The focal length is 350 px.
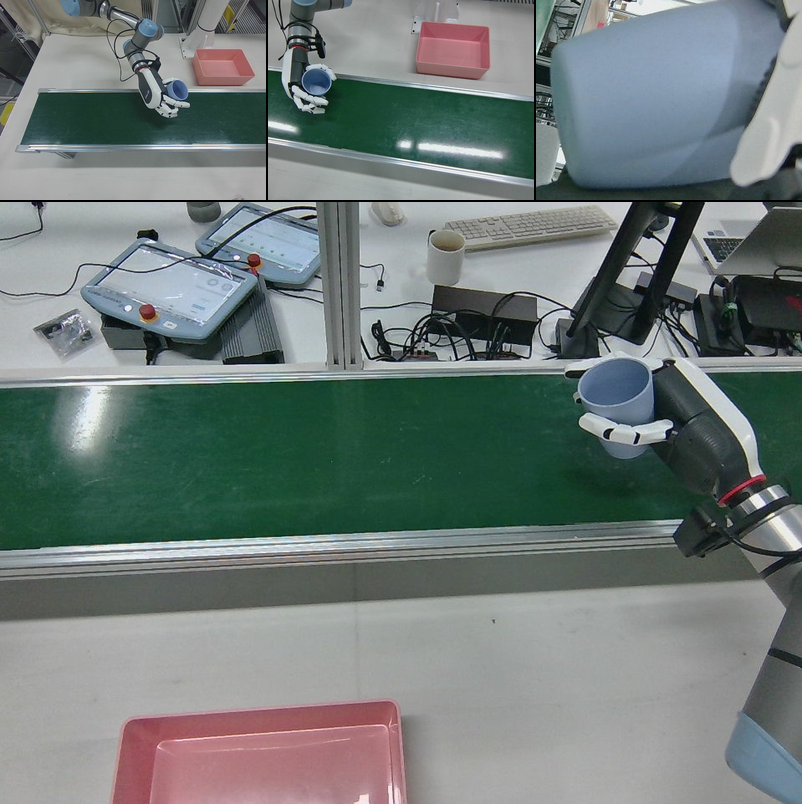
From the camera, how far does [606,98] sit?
10.7cm

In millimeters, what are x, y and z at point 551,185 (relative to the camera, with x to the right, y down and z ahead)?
(-36, 26, 105)

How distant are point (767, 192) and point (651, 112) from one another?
0.140 ft

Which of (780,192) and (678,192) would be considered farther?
(678,192)

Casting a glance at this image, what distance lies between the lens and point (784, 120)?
0.260 feet

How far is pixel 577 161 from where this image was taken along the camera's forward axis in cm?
10.9

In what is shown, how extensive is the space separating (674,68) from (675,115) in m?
0.01

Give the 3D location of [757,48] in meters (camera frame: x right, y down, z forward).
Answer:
(0.027, -0.016, 0.111)

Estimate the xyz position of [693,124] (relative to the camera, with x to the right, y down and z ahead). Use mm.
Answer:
(8, 8, 112)

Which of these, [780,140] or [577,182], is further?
[577,182]

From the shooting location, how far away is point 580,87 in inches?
4.16

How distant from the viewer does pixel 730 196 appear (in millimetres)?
89

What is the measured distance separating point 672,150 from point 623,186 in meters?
0.02

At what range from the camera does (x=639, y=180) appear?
0.385ft

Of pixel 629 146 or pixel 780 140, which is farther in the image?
pixel 629 146

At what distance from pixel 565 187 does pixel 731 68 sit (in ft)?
0.20

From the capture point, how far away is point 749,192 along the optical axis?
0.278 ft

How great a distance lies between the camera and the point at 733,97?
111mm

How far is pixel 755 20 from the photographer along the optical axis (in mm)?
111

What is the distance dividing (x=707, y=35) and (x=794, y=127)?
0.152ft
